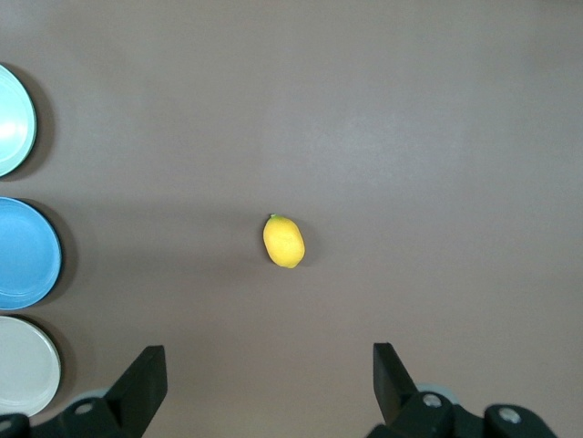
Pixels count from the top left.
Query: From the fingertips, how far forward (along the gripper axis) is the lemon at <282, 236>? (in centimetres) Number only.
Result: 38.8
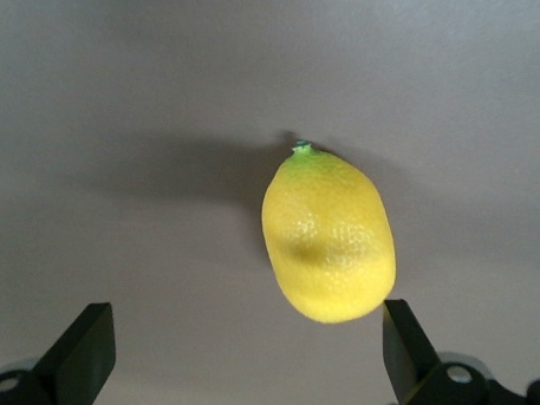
Query: From the fingertips, how far forward (along the gripper axis) is the lemon at <327, 234>? (in centimetres) Number only.
Result: 3.3
